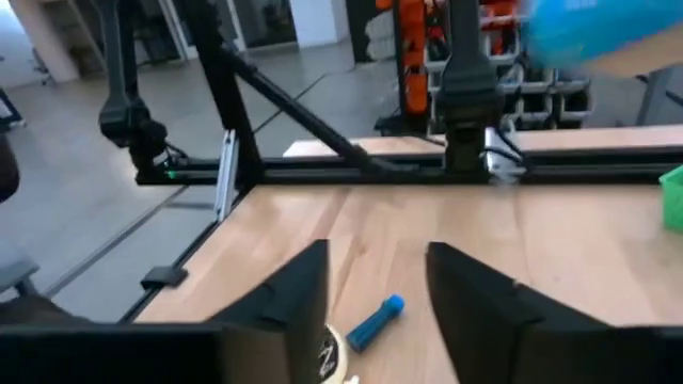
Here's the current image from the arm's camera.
Is the gap between the fingertips and the small blue cylinder seen at (372, 319) smaller than 0.1m? True or false? -> False.
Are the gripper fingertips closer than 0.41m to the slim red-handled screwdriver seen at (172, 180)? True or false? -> No slim red-handled screwdriver in this image.
